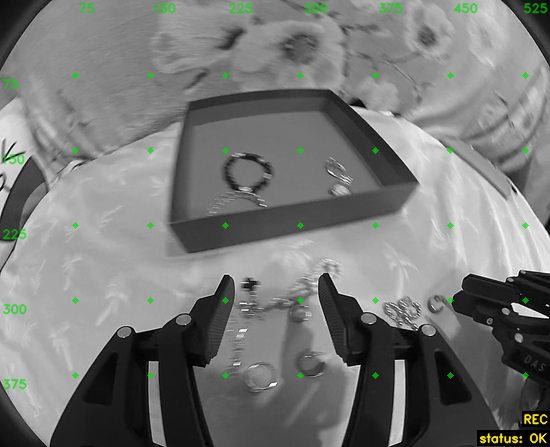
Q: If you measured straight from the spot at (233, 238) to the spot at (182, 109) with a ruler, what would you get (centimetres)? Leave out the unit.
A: 32.5
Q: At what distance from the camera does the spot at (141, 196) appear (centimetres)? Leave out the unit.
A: 23.3
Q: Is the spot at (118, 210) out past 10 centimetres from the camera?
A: yep
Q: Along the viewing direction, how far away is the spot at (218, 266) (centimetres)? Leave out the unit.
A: 17.3
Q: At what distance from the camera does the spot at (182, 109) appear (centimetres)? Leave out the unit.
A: 34.4
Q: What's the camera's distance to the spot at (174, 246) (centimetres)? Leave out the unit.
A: 18.7
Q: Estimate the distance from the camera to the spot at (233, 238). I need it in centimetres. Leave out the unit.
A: 17.7
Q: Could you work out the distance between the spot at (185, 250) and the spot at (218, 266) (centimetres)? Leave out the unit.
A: 3.5
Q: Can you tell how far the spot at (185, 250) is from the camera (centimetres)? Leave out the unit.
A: 17.5
